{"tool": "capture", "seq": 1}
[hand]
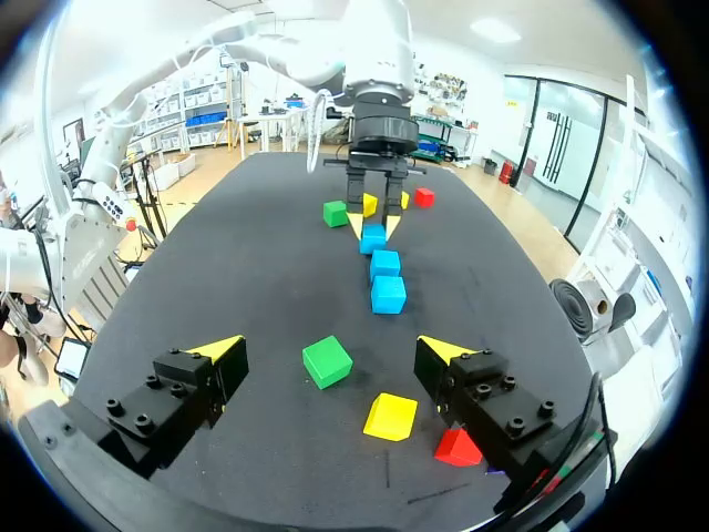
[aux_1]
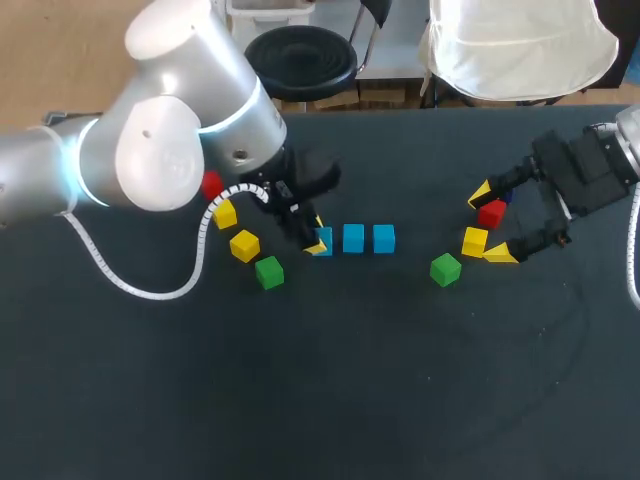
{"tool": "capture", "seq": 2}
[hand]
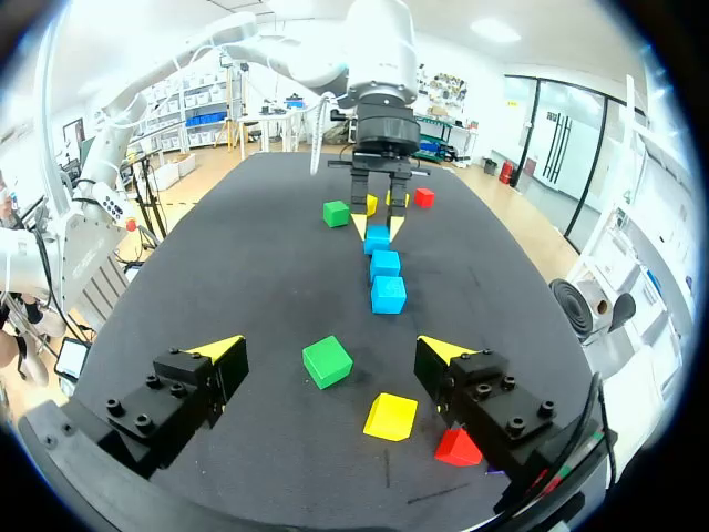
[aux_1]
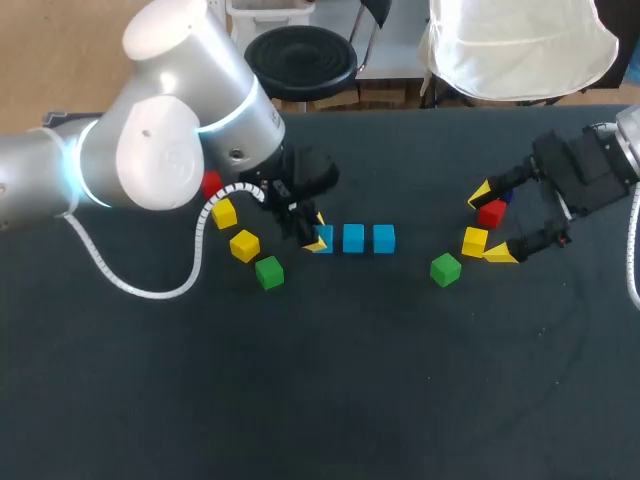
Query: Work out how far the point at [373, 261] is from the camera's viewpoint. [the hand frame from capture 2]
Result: 274 millimetres
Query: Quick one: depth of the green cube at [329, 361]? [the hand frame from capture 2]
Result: 169 millimetres
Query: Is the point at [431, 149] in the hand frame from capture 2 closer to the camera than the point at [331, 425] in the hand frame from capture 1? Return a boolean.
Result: False
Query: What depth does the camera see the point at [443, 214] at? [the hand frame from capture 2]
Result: 442 millimetres
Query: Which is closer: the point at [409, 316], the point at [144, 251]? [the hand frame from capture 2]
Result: The point at [409, 316]
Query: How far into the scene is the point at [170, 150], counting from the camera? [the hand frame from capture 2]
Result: 3559 millimetres
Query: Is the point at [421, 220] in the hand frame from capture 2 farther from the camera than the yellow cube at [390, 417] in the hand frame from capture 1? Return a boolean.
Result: True
